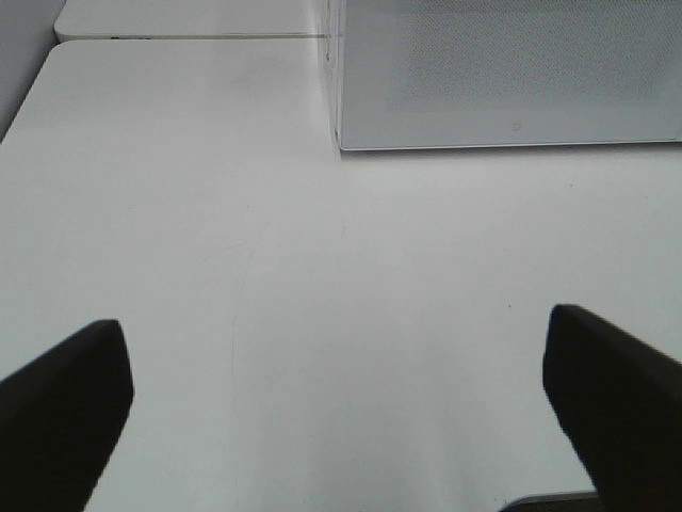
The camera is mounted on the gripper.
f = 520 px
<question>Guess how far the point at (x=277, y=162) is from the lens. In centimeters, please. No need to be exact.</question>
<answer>54cm.</answer>
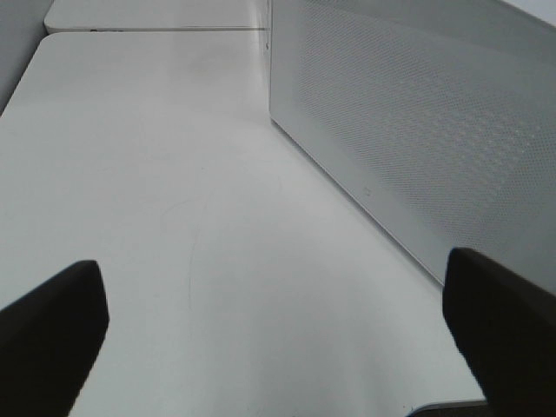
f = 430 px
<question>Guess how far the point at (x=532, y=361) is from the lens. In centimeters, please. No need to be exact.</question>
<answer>9cm.</answer>
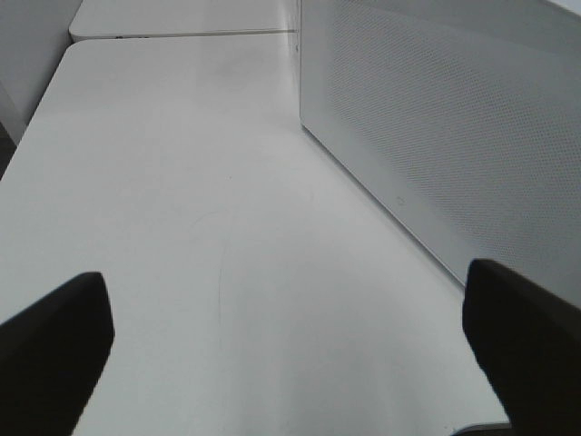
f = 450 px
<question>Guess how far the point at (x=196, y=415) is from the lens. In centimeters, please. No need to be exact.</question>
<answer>34cm.</answer>
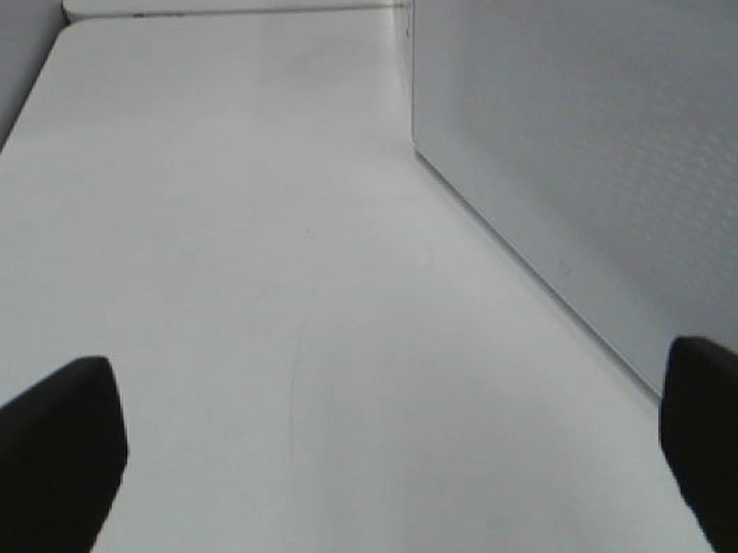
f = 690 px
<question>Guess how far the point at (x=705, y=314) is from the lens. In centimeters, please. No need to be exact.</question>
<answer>34cm.</answer>
